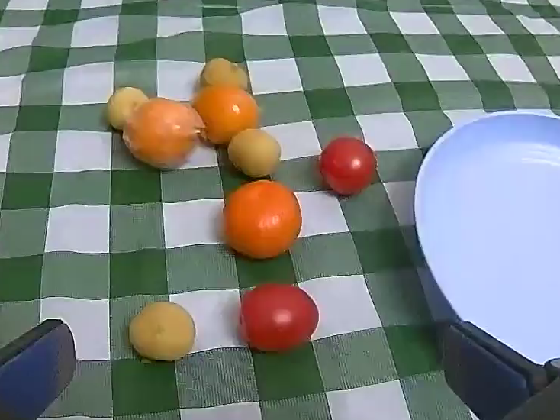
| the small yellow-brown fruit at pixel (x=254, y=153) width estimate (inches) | 1 |
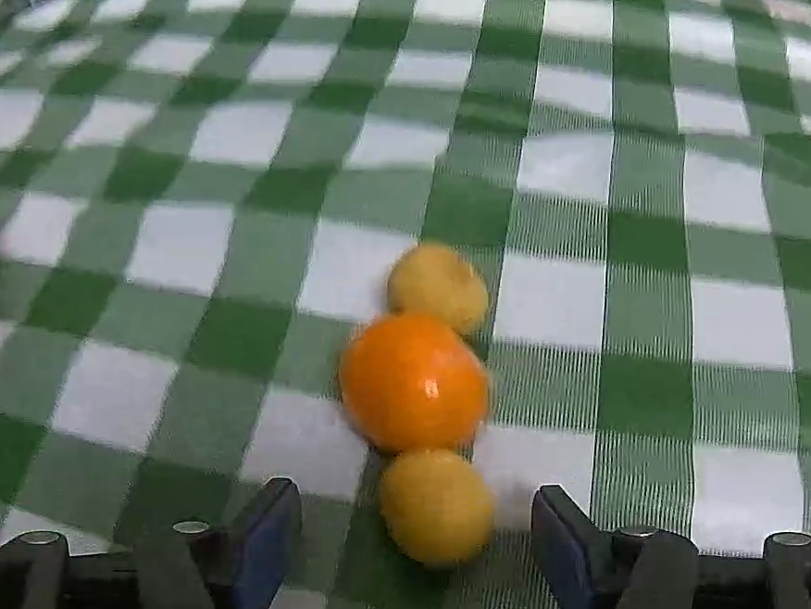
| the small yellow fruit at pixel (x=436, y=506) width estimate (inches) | 1 |
